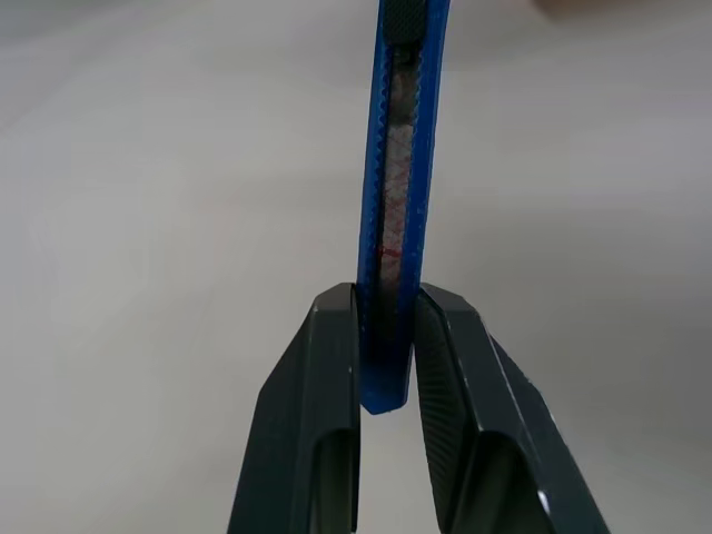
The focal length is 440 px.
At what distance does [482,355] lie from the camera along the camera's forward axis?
0.226ft

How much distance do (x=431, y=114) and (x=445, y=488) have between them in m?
0.068

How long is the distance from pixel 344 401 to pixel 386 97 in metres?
0.060

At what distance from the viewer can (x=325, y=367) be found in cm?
6.6

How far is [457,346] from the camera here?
7.0 centimetres

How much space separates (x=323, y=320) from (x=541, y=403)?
36 millimetres

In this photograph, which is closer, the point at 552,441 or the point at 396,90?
the point at 552,441

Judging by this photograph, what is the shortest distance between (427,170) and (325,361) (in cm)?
4.4

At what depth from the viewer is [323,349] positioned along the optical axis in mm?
69

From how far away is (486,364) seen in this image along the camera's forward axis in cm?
6.7

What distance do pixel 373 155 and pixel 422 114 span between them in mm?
13

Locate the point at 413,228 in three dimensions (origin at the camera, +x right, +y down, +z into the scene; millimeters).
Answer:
(12, -8, 89)

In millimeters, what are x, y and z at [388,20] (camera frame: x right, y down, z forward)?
(7, -50, 87)

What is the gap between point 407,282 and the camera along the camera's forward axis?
8.9cm

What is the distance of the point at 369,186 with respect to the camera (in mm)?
91

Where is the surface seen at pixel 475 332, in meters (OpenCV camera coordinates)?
(0.020, 0.011, 0.073)

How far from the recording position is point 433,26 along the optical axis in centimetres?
8.6

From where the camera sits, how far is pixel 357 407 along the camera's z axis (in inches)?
2.40

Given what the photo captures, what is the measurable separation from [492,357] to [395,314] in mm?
26
